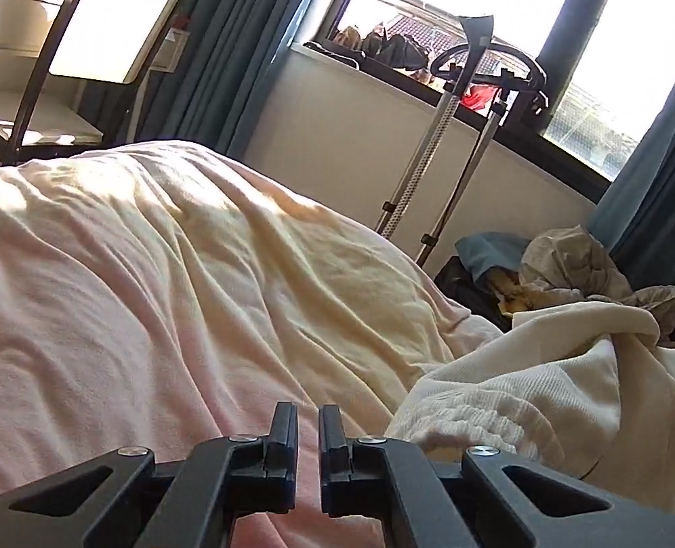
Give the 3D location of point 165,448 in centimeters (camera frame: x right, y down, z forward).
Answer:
(-7.6, 7.8, 20.9)

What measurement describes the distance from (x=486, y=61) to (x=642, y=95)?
792 millimetres

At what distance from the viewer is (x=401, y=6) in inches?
68.35

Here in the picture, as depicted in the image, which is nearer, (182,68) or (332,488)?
(332,488)

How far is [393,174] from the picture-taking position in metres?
1.657

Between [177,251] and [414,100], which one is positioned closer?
[177,251]

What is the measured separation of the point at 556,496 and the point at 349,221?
460 millimetres

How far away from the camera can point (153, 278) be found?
296mm

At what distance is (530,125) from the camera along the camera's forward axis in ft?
5.453

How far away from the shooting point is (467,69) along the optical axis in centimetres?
124.4

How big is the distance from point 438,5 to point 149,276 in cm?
180.0

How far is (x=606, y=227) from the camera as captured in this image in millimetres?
1458

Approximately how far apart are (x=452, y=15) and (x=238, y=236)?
65.79 inches

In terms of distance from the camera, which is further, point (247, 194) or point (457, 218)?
point (457, 218)

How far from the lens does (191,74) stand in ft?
5.369

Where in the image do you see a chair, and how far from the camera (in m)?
[110,26], 1.013 m

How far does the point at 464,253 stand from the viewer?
1460 mm

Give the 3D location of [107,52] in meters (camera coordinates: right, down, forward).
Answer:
(-0.553, -0.551, 1.071)

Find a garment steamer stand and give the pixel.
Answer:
(421, 156)

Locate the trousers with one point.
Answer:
(570, 378)
